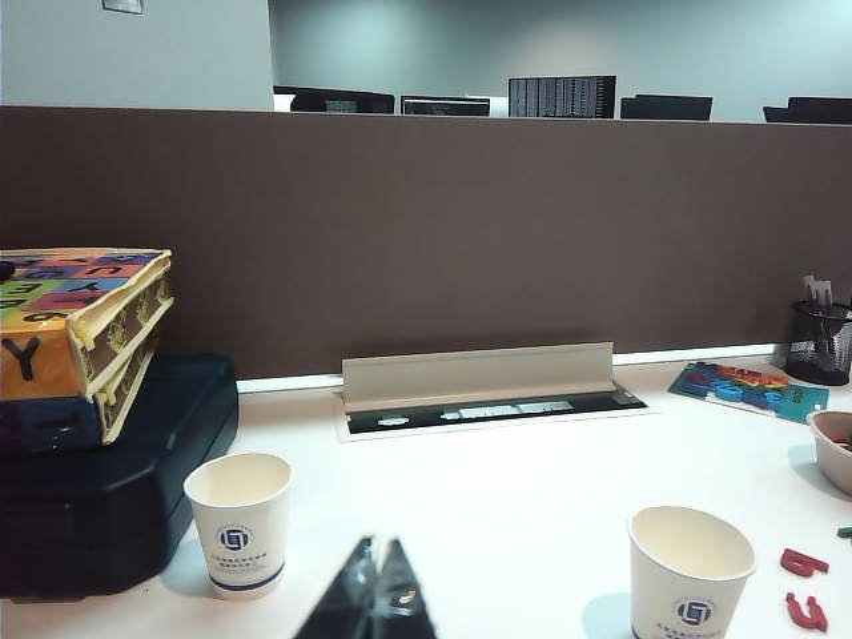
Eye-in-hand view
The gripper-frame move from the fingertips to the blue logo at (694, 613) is 0.16 m right, 0.24 m down and 0.17 m forward.
